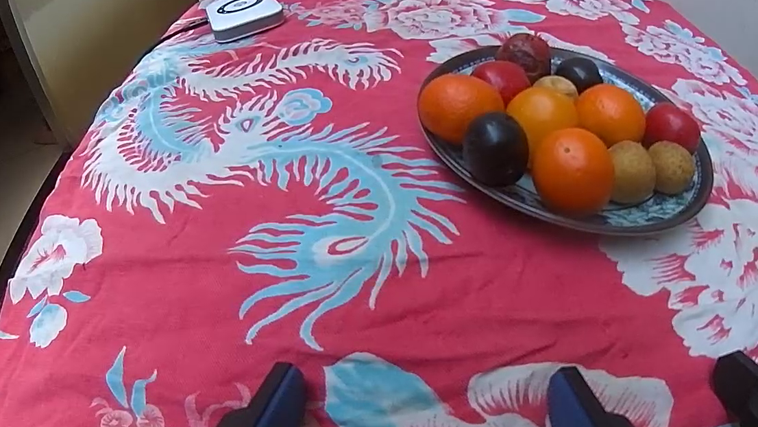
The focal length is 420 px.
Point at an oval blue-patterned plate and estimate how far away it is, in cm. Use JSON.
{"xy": [664, 211], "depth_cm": 15.4}
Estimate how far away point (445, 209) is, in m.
0.164
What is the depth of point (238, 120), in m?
0.204
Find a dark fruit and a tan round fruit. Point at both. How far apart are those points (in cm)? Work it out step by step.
Dark fruit: at (496, 146), depth ≈ 13.6 cm
Tan round fruit: at (633, 168), depth ≈ 14.6 cm
Offset in the image plane ≈ 5.7 cm
Depth offset = 14.6 - 13.6 = 1.0 cm
Total distance = √(offset in the image plane² + depth offset²) = √(5.7² + 1.0²) = 5.8 cm
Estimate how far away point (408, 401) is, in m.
0.117
